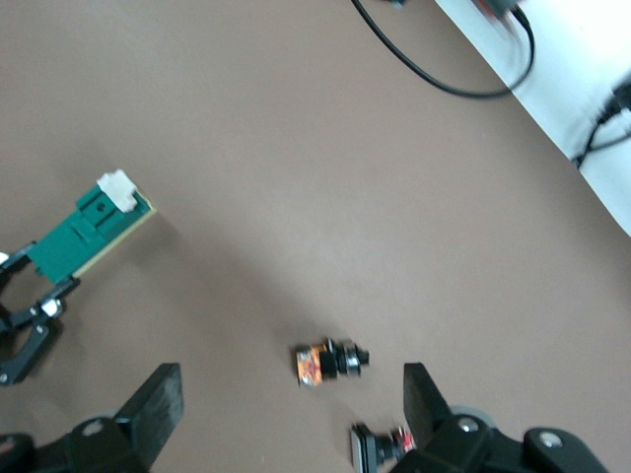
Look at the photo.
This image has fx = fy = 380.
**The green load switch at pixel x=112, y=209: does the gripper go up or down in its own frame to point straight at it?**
up

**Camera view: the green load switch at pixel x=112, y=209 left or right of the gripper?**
left

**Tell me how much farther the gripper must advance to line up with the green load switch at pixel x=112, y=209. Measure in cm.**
about 20.9 centimetres

